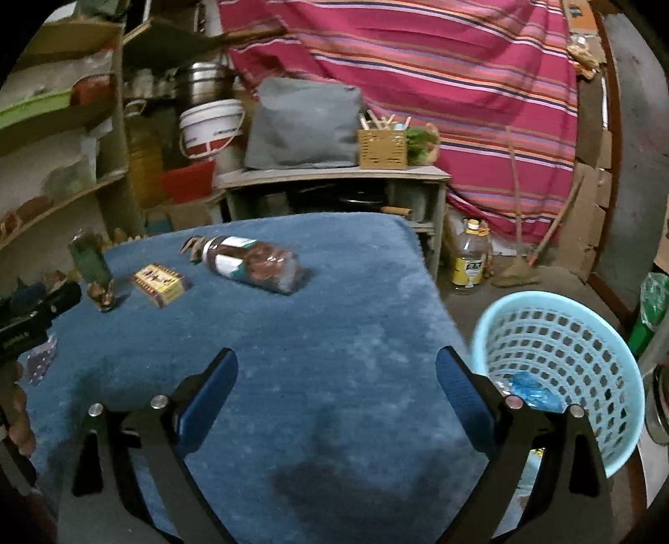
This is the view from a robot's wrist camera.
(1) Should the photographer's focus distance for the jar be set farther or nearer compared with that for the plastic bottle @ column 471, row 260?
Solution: nearer
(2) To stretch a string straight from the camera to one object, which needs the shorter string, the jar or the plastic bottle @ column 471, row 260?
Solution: the jar
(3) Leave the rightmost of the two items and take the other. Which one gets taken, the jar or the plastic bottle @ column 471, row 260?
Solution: the jar
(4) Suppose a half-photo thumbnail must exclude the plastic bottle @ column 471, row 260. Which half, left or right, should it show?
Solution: left
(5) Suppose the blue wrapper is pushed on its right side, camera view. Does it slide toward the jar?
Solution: yes
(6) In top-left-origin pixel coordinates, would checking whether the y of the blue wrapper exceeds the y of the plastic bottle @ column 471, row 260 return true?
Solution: yes
